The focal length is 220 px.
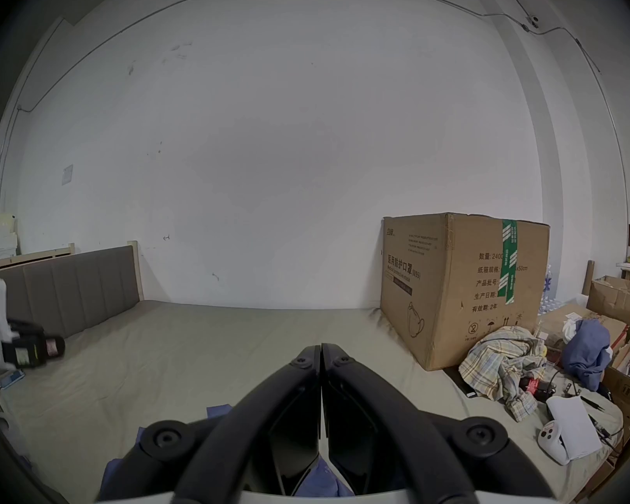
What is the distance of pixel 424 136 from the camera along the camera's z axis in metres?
1.059

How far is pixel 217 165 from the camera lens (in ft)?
3.600

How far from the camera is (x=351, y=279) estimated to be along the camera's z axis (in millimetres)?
1169

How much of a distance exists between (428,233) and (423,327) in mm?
310

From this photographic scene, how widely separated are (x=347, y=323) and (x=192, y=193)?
1.087 m

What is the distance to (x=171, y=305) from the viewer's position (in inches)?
43.75

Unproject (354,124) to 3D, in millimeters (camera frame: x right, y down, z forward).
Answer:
(211, -697, 1066)

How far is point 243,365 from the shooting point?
2.105 feet

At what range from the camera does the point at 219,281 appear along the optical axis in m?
1.172

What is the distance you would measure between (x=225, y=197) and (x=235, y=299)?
56.6 centimetres

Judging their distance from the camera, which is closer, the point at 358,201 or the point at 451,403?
the point at 451,403

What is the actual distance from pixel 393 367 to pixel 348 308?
0.550 metres

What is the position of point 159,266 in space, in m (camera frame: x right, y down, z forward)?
(-0.969, 0.092, 1.165)

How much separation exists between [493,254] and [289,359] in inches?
29.24

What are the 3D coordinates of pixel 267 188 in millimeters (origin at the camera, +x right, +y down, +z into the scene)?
(-252, -329, 1113)

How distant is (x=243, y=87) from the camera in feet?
3.413

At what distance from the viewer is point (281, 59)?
1.018 meters

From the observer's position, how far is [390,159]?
3.554 ft

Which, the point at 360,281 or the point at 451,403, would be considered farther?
the point at 360,281

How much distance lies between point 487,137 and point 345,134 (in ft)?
3.229

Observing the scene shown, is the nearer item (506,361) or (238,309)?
(506,361)
